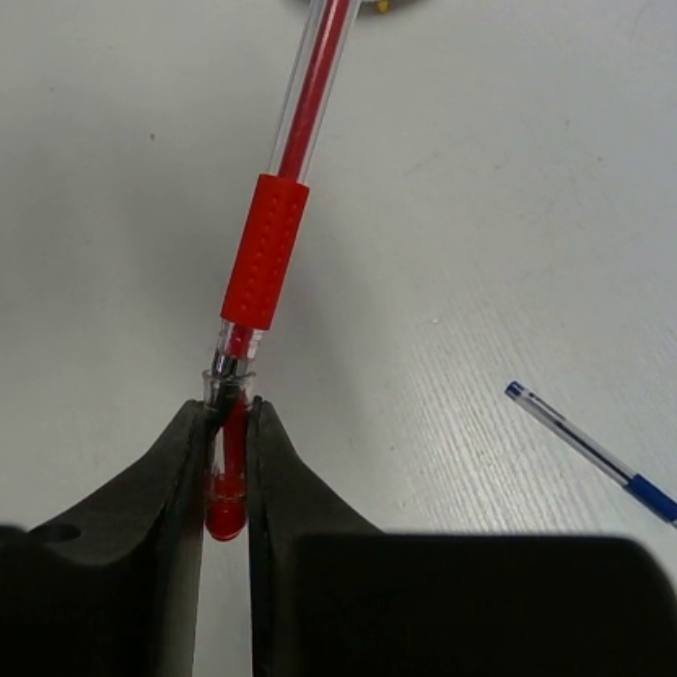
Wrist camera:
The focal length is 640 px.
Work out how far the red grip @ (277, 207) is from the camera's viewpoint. Maybe 11.8 centimeters.
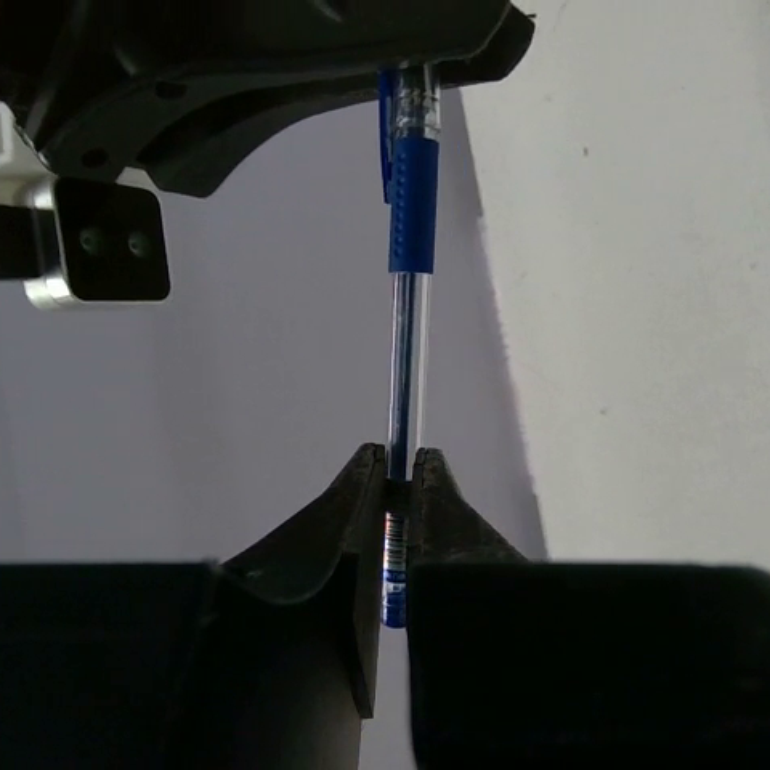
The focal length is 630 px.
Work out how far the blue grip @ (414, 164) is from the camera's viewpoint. Maybe 13.5 centimeters.
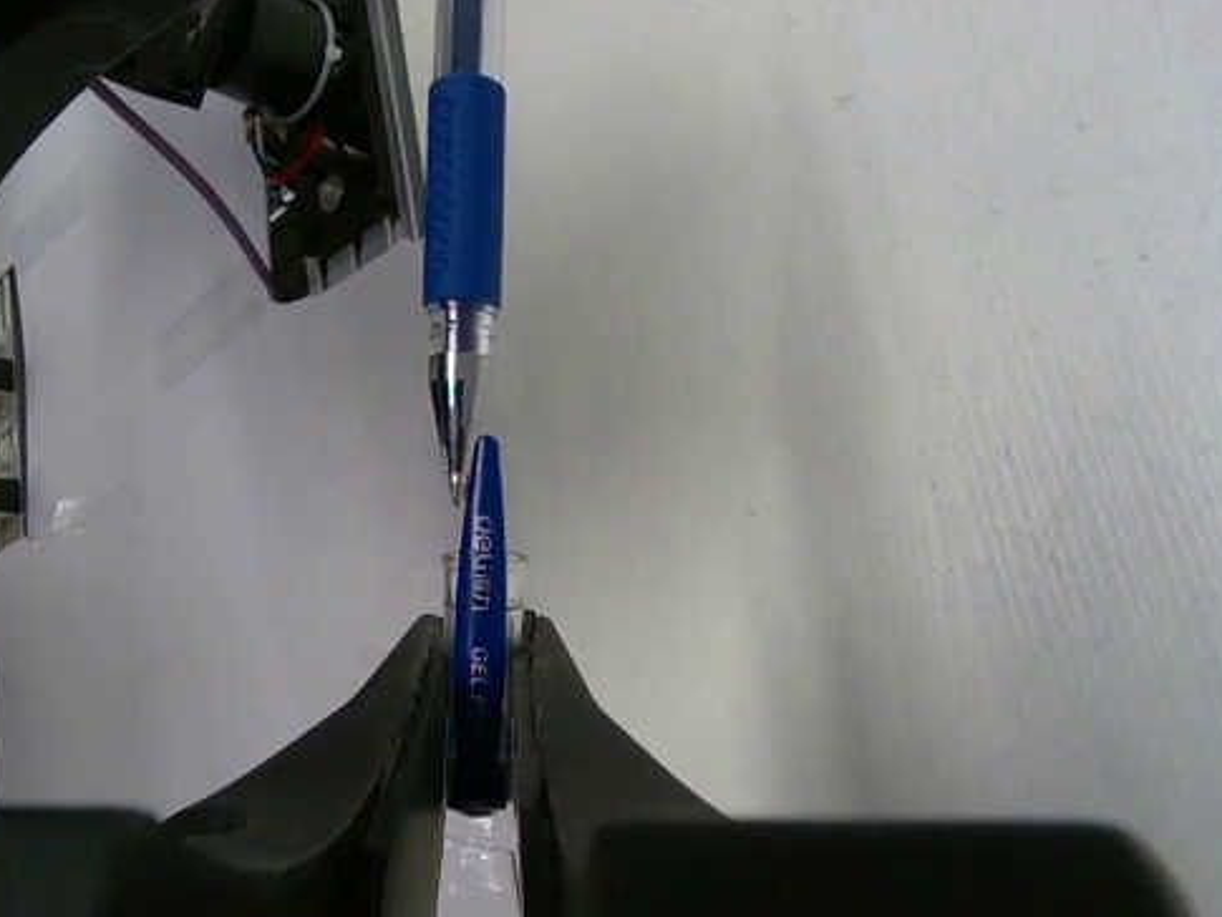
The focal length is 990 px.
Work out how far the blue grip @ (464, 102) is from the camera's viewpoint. Maybe 12.4 centimeters.
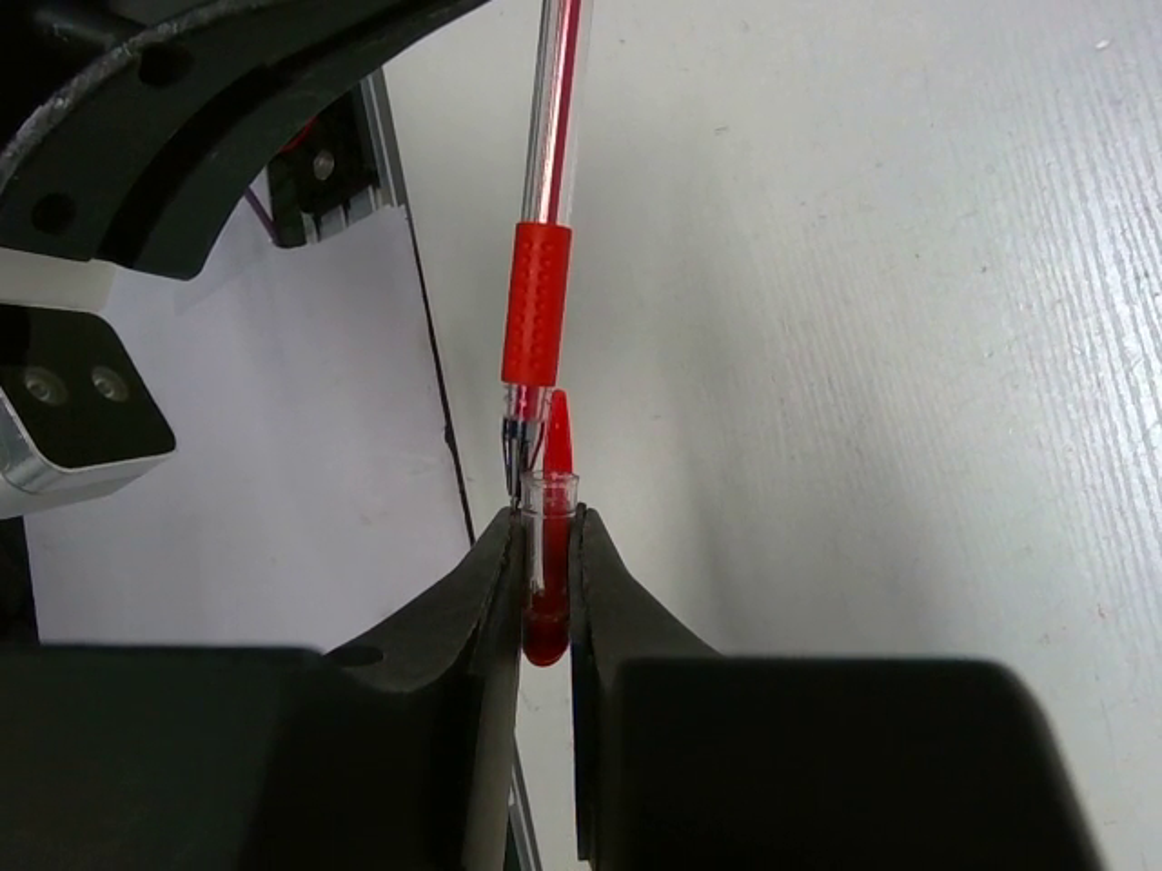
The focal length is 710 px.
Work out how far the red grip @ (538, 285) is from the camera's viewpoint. Maybe 12.1 centimeters.
